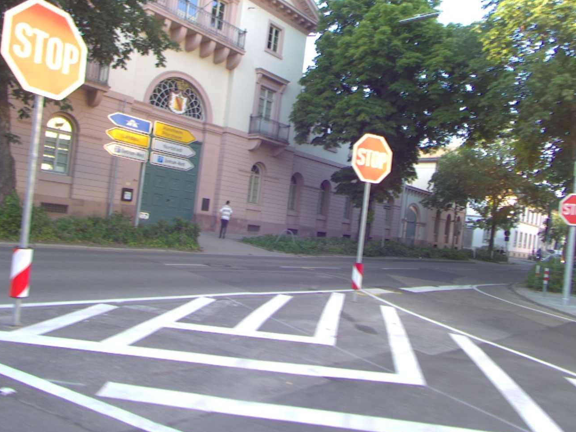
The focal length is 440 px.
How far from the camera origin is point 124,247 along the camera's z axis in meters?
13.4

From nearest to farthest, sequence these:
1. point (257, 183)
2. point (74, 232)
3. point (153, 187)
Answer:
point (74, 232) < point (153, 187) < point (257, 183)

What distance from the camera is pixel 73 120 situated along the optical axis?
1794 centimetres

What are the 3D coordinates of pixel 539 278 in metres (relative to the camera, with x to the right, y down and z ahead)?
(9.01, 2.17, 15.88)

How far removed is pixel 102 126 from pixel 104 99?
1.13 metres

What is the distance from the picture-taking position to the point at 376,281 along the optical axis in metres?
12.9

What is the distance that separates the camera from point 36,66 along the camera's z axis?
4373mm

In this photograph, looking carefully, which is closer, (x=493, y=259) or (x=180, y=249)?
(x=180, y=249)

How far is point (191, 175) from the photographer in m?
22.9

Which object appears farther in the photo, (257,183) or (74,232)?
(257,183)

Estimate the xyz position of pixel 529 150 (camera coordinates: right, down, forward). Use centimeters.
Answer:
(1388, -360, 2546)

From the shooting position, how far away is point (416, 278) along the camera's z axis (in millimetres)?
15746

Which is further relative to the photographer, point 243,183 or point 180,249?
point 243,183

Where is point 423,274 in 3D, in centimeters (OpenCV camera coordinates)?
(542, 226, 1763)

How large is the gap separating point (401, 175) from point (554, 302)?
1131 cm

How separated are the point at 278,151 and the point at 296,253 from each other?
8.15 m

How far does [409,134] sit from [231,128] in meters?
9.26

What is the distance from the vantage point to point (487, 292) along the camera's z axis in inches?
572

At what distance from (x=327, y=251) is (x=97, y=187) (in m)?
11.1

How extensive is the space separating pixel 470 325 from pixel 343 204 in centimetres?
2489

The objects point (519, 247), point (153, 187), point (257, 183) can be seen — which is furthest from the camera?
point (519, 247)

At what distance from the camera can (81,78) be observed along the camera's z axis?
4.82m

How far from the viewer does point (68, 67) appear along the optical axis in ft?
15.4
